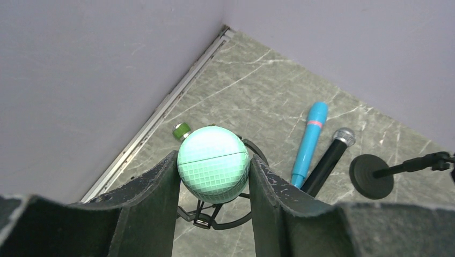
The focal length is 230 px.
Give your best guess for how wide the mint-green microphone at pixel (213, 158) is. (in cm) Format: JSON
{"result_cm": 4.0}
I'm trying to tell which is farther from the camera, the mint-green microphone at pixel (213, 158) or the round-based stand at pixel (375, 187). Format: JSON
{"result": "round-based stand"}
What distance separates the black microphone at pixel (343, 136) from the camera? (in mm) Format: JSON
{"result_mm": 550}
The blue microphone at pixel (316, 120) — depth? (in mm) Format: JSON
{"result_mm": 560}
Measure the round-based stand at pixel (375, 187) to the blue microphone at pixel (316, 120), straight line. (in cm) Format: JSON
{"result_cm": 20.9}
